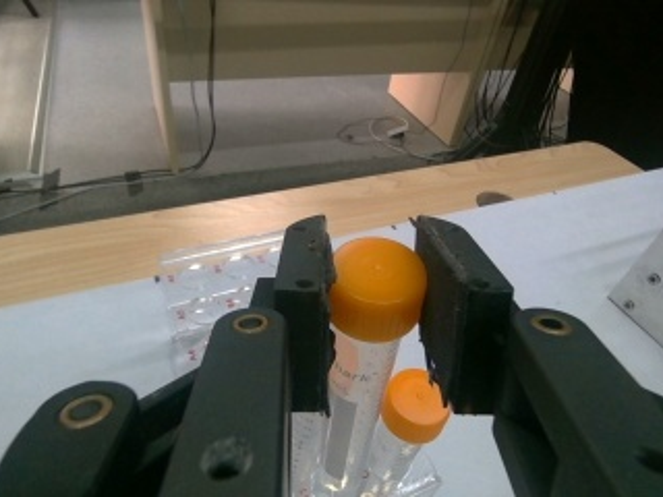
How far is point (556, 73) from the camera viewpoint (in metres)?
1.41

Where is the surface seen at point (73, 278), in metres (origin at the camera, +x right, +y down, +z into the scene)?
(-0.196, 0.023, 0.337)

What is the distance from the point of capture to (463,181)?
50.7 centimetres

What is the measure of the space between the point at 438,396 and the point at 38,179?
66.41 inches

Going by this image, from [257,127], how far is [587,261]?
1.69 meters

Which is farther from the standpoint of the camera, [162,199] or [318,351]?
[162,199]

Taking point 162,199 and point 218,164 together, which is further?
point 218,164

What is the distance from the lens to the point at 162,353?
276 mm

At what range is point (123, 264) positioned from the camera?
1.165 feet

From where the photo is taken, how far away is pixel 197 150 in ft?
5.60

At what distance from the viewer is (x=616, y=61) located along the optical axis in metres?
1.22

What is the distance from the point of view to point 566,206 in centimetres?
45.7

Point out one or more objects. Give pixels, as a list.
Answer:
- clear plastic rack [202,290]
- clear tube [378,286]

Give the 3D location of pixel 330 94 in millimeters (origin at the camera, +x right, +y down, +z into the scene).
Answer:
(-6, -780, 2271)

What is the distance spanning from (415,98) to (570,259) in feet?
6.32

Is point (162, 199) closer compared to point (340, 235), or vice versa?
point (340, 235)

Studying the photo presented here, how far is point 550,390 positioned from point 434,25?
167.8 cm

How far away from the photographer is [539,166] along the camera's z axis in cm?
55.5
